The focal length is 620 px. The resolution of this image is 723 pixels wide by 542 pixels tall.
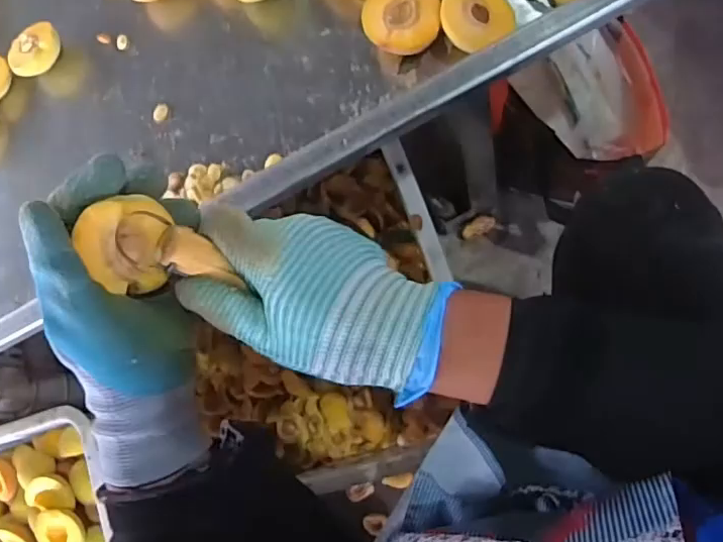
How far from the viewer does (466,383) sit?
30.2 cm

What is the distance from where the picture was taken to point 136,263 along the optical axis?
30.9 cm

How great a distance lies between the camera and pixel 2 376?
2.297 feet

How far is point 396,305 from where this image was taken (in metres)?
0.31

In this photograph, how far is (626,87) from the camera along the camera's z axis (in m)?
0.63

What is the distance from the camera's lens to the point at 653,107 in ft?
1.97

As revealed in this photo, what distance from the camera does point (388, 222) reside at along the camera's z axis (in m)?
0.71

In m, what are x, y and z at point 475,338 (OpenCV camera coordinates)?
(0.057, 0.032, 0.301)

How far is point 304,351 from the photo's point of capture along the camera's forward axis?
0.31 meters

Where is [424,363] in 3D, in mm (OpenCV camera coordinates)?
(32, 44, 302)

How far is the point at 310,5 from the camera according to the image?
19.41 inches

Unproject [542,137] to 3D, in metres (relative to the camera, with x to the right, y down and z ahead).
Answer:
(0.189, -0.128, 0.601)
